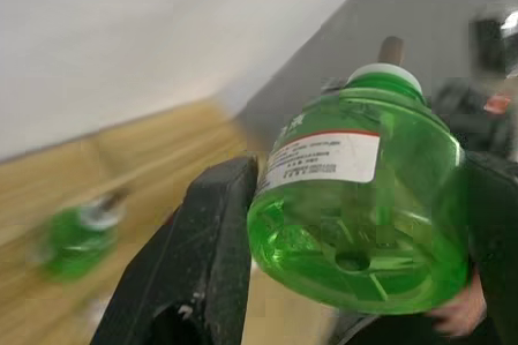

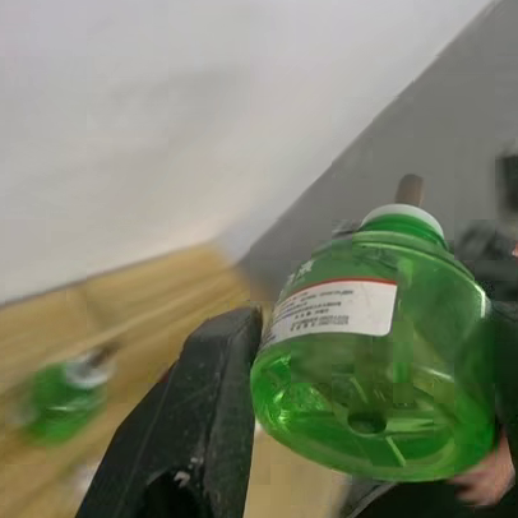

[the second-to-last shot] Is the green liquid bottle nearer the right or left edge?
right
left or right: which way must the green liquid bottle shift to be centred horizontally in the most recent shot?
left
